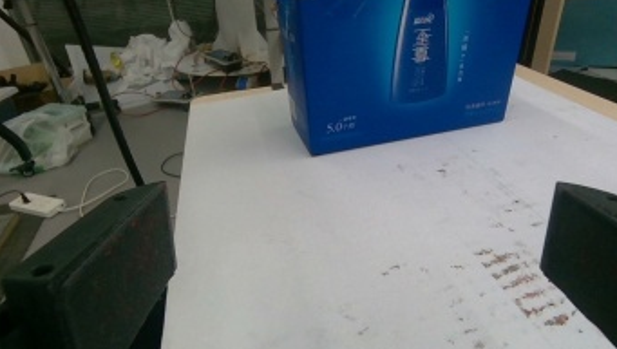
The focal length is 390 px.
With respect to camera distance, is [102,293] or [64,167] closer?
[102,293]

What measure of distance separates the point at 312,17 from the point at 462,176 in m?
0.208

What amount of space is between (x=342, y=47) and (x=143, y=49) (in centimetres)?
283.4

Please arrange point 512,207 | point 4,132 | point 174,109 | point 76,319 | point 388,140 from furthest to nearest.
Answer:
point 174,109 > point 4,132 > point 388,140 > point 512,207 > point 76,319

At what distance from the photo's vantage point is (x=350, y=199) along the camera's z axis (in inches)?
14.24

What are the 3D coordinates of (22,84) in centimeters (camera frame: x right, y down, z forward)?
(-186.5, -59.2, 259.9)

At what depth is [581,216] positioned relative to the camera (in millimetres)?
76

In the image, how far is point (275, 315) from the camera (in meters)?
0.258

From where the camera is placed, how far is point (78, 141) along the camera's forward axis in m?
2.136

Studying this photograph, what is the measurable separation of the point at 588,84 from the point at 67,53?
10.863ft

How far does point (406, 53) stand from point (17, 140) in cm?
202.0

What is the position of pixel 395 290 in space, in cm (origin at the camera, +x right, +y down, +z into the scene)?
(5.9, 7.9, 26.7)

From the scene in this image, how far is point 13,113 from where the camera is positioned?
2.177 meters

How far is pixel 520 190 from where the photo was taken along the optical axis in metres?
0.351

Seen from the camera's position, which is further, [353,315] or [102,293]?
[353,315]

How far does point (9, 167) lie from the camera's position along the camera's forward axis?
1.893 metres

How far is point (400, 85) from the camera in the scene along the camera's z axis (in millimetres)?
414
